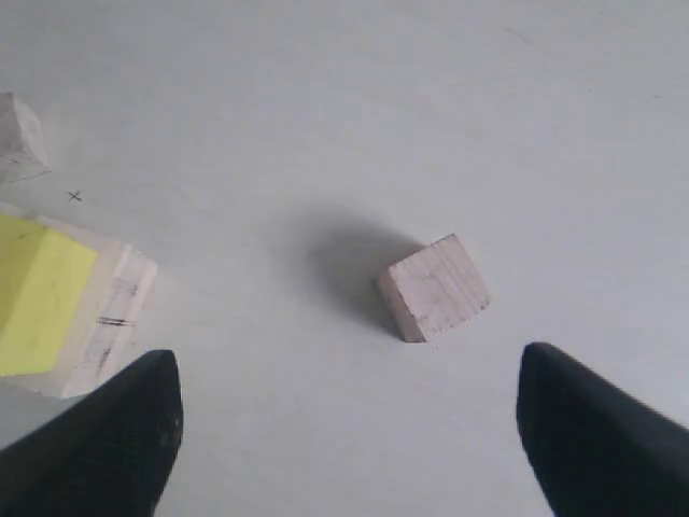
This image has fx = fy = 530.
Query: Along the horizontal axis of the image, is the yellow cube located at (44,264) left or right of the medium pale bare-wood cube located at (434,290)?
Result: left
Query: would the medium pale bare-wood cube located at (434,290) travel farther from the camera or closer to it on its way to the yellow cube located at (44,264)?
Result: closer
